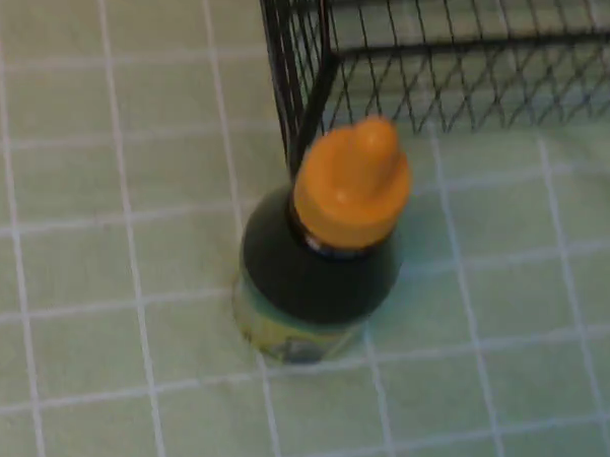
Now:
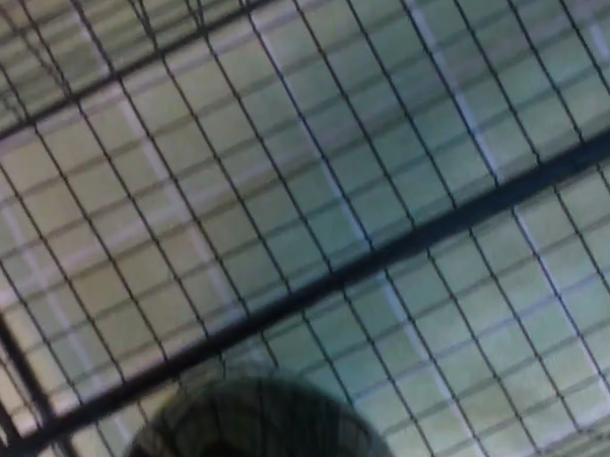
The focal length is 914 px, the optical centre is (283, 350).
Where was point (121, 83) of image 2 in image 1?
out of view
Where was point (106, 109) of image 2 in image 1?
out of view
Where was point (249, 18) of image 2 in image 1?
out of view
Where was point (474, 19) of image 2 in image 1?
out of view
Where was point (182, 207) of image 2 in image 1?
out of view
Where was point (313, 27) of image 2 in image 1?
out of view
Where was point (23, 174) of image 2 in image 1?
out of view
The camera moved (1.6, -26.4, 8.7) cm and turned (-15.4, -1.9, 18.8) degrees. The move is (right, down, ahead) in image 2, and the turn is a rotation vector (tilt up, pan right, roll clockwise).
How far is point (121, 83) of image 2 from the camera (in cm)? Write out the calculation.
Match in image 1: out of view, so can't triangulate
Estimated depth ≈ 28.0 cm
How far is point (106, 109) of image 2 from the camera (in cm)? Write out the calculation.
Match in image 1: out of view, so can't triangulate
Estimated depth ≈ 28.0 cm
